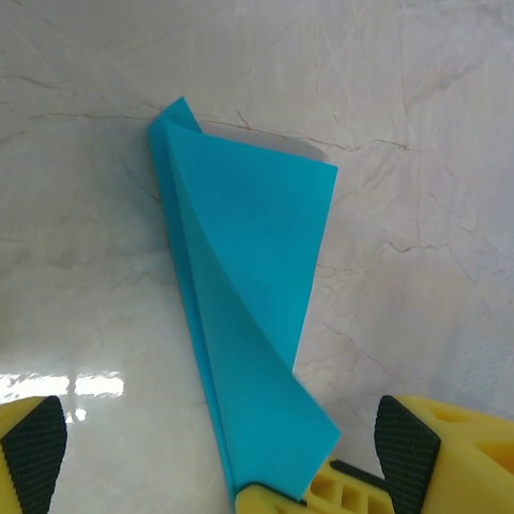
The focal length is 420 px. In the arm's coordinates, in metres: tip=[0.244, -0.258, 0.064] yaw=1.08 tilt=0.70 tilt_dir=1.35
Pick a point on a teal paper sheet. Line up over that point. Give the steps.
Teal paper sheet: pixel (246, 208)
Going straight down, the gripper lands at: (120, 341)
Gap right in the picture ≈ 0.046 m
Gap up in the picture ≈ 0.037 m
Picture right, in the arm's axes = (cos(yaw), sin(yaw)) = (cos(1.08), sin(1.08)) = (0.471, 0.882)
Picture up, in the arm's axes = (-sin(yaw), cos(yaw)) = (-0.882, 0.471)
Move = gap right × picture right + gap up × picture up = 0.046 × (0.471, 0.882) + 0.037 × (-0.882, 0.471) = (-0.011, 0.058) m
New position = tip + move = (0.244, -0.258) + (-0.011, 0.058) = (0.233, -0.200) m
Distance to move = √((-0.011)² + 0.058²) = 0.059 m
Lined up before the move (within 0.02 m)? 0.059 ≥ 0.02, so no
